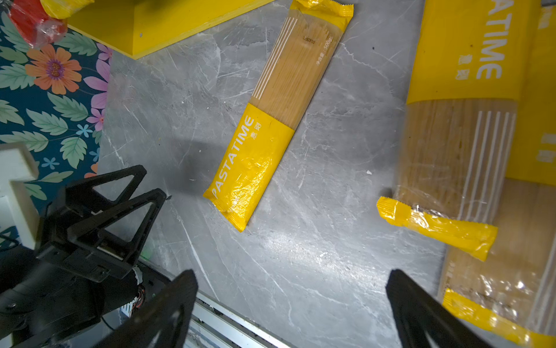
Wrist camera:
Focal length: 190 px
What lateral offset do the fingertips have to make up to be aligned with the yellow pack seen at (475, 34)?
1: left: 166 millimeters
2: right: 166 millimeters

2

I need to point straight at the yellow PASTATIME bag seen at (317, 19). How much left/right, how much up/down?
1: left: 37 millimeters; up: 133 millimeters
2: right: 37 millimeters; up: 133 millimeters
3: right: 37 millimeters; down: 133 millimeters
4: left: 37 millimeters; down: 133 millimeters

2

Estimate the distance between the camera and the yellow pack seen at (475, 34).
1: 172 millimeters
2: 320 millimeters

1

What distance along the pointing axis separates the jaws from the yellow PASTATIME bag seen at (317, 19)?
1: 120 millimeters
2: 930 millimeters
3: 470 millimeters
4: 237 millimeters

4

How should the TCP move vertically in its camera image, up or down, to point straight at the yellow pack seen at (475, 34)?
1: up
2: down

1

